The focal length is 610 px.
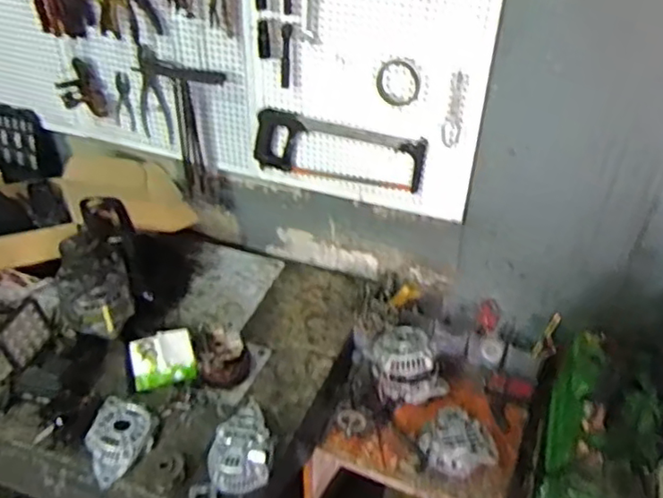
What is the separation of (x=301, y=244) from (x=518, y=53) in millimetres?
765

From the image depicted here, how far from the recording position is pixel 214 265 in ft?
5.343

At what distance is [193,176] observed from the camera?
1.552 meters

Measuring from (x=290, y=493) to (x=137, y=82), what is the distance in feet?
3.453

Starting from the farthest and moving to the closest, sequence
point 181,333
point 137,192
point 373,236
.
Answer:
point 137,192 → point 373,236 → point 181,333

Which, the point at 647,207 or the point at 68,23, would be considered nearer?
the point at 647,207

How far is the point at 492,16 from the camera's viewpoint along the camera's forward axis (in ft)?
3.622

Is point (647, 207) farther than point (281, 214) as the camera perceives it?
No

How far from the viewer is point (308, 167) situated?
142.1 cm

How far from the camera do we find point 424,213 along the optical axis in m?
1.394

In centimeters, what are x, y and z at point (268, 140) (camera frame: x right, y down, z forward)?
(-14.2, -24.8, 140.3)

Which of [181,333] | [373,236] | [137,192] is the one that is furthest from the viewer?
[137,192]

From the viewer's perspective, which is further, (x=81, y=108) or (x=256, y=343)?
(x=81, y=108)

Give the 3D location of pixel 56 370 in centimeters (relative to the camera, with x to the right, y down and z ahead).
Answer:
(-53.8, 23.8, 124.0)

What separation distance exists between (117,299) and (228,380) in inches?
11.70

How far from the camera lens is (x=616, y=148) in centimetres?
115.9

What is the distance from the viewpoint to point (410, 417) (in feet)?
4.421

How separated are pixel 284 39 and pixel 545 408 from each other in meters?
1.042

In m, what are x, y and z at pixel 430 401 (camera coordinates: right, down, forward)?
(0.221, 0.339, 1.345)

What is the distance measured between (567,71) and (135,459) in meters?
1.096

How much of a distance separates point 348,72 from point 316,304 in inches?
22.63

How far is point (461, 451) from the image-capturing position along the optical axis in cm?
121.4

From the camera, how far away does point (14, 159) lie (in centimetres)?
172.7
